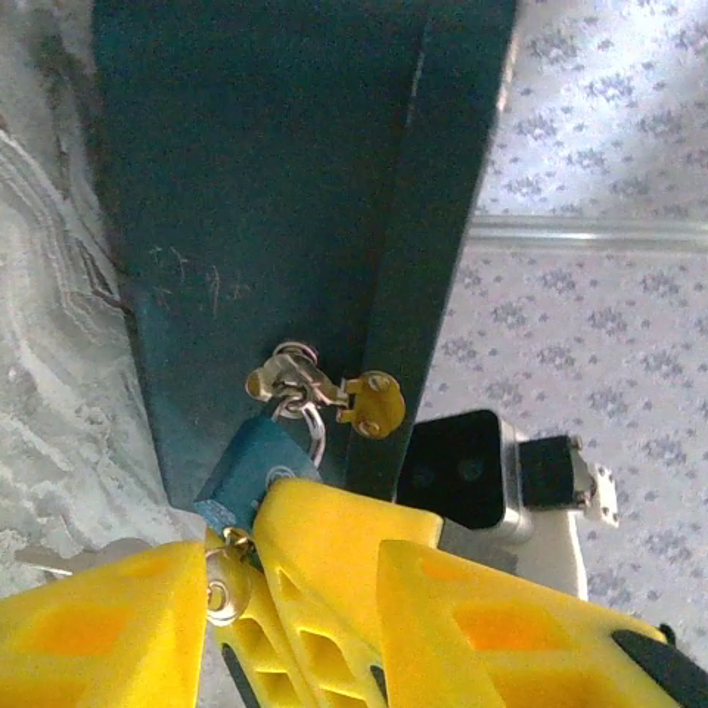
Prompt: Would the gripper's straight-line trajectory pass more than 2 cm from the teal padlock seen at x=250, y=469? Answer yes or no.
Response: no

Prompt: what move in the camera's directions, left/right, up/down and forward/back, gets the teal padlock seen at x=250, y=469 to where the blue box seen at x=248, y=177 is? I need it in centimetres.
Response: left 0.0 cm, up 5.9 cm and back 0.4 cm

